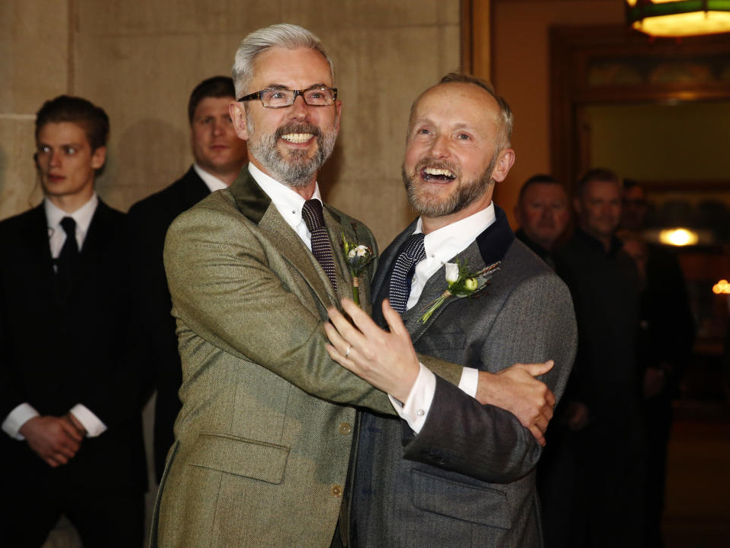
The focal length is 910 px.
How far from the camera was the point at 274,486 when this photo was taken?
2248 millimetres

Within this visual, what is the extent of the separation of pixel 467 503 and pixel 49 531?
7.30ft

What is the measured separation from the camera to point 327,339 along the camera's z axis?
2176mm

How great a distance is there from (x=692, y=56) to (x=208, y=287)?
28.0 feet

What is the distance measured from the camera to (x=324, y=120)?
2.63 metres

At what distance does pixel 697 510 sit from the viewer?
653cm

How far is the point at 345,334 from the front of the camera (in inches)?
80.0

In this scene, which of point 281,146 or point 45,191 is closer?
point 281,146

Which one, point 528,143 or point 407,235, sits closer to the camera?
point 407,235

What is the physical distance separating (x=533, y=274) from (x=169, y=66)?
310 centimetres

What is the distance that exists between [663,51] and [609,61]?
56 centimetres

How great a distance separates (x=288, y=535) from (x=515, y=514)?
57 cm

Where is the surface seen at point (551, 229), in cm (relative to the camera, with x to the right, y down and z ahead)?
(102, -24, 498)

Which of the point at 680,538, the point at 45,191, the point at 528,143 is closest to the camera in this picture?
the point at 45,191

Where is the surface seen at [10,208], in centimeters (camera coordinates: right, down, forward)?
(-181, -33, 466)

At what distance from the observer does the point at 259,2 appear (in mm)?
4793

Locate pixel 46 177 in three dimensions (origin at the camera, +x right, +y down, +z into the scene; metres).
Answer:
(-1.39, -0.42, 3.99)

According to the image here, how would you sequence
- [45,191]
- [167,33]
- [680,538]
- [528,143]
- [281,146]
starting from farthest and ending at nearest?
[528,143], [680,538], [167,33], [45,191], [281,146]

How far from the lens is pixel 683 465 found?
801cm

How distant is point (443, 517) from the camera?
7.52 feet

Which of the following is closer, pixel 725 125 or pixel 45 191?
pixel 45 191

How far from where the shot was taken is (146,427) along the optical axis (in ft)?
15.8

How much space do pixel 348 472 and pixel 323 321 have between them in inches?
15.8
